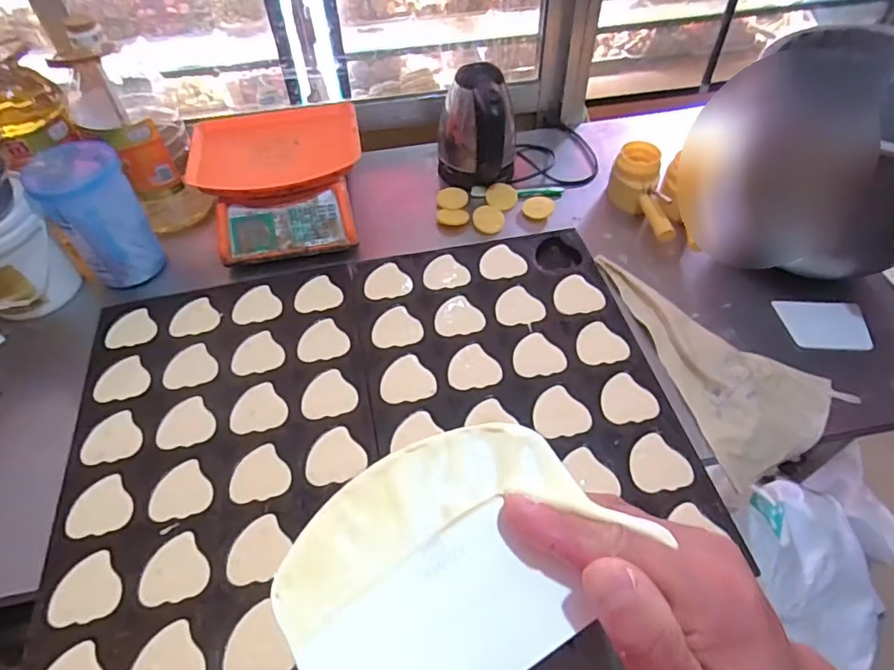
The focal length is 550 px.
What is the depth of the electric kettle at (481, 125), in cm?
102.6
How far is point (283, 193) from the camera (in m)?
0.944
